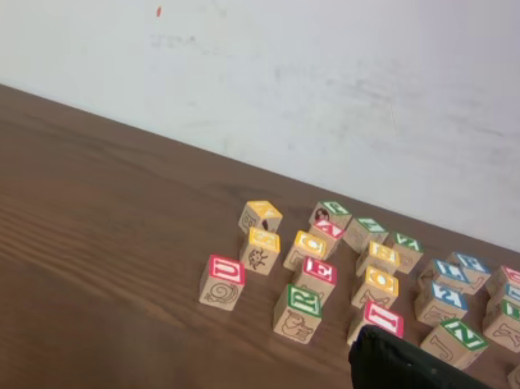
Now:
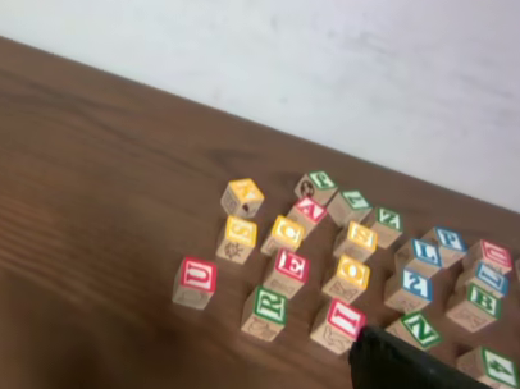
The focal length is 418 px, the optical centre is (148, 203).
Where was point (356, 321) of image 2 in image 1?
[395, 322]
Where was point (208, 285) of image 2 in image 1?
[237, 279]
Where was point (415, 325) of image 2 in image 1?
[457, 330]
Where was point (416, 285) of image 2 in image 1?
[448, 297]
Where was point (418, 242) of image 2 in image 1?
[440, 262]
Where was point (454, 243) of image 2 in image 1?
[476, 266]
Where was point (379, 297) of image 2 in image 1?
[411, 313]
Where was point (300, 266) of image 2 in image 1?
[328, 272]
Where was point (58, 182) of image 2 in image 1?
[79, 197]
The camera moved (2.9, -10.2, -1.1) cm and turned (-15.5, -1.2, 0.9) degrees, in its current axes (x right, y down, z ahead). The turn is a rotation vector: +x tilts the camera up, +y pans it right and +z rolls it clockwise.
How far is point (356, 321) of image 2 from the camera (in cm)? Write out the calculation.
In image 1: (395, 322)
Lens distortion: small
Corrected for the turn = (395, 322) rotated by (15.5, 1.2, -0.9) degrees = (398, 203)
Parallax in y = 203 - 321 = -118 px
Pixels from centre = 203 - 203 = 0 px
Depth = (focal length * move down - pixels from centre * move ahead) / parallax = (418 * (-10.2) - 0 * (-1.1)) / (-118) = (-4263.6 - 0) / (-118) = -4263.6 / (-118) = 36.1 cm
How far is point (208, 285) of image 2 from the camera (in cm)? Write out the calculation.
In image 1: (237, 279)
Lens distortion: small
Corrected for the turn = (237, 279) rotated by (15.5, 1.2, -0.9) degrees = (245, 164)
Parallax in y = 164 - 285 = -121 px
Pixels from centre = 164 - 203 = -39 px
Depth = (focal length * move down - pixels from centre * move ahead) / parallax = (418 * (-10.2) - (-39) * (-1.1)) / (-121) = (-4263.6 - 42.9) / (-121) = -4306.5 / (-121) = 35.6 cm
